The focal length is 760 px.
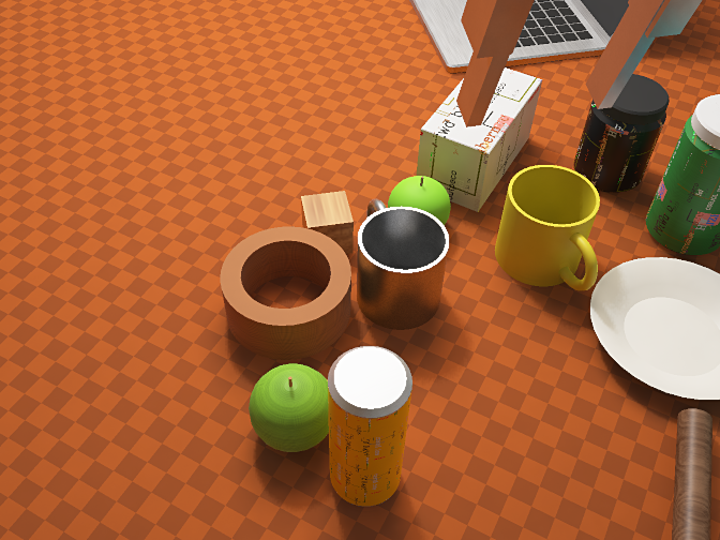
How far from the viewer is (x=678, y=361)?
642 mm

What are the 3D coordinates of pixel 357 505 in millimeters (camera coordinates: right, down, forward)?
(-2, 171, 552)

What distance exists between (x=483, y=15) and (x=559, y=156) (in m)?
0.489

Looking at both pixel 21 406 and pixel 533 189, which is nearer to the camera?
pixel 21 406

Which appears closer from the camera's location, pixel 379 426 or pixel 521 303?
pixel 379 426

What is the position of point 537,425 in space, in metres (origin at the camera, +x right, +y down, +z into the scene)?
(0.140, 0.123, 0.604)

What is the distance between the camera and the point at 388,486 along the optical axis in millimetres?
539

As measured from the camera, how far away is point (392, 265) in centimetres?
70.7

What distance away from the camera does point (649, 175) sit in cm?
80.3

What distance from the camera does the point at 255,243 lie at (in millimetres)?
662

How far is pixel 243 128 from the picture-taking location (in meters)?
0.843

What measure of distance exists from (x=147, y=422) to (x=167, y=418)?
0.016 meters

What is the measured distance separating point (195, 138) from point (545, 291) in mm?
409

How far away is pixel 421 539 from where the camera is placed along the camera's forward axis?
21.31 inches

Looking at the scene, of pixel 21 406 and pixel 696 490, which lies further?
pixel 21 406

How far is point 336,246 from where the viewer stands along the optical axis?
0.661 m

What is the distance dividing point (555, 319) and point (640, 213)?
6.80 inches
